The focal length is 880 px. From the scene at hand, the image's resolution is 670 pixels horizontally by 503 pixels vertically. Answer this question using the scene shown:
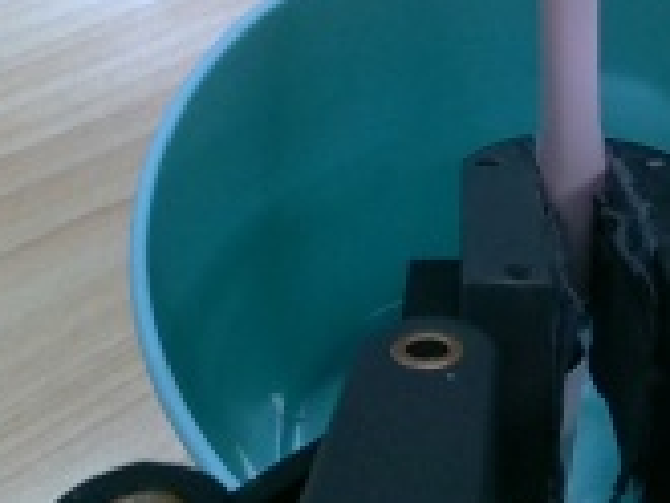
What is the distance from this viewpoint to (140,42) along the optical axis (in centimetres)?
23.7

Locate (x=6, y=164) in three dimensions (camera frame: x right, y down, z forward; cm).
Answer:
(-7.6, -2.1, 22.0)

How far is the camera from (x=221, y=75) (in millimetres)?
110

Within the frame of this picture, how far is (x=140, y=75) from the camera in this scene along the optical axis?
0.232 m

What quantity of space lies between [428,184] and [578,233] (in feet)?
0.195

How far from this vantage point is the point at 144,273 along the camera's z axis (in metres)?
0.092

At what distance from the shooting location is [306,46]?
12.0 cm

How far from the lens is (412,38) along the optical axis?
12.7 cm

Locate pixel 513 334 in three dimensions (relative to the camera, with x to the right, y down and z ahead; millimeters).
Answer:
(16, 7, 77)

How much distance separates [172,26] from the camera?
0.239m

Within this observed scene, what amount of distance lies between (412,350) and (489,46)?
70 millimetres

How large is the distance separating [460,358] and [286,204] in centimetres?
7.0

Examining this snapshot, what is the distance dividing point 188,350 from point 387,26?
0.052 meters

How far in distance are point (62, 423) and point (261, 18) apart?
11.2 cm

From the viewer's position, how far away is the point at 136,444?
18.9cm

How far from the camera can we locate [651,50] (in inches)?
4.82

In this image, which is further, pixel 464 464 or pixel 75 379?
pixel 75 379

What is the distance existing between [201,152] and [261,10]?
19mm

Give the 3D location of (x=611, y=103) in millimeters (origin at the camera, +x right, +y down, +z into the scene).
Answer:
(42, -23, 129)
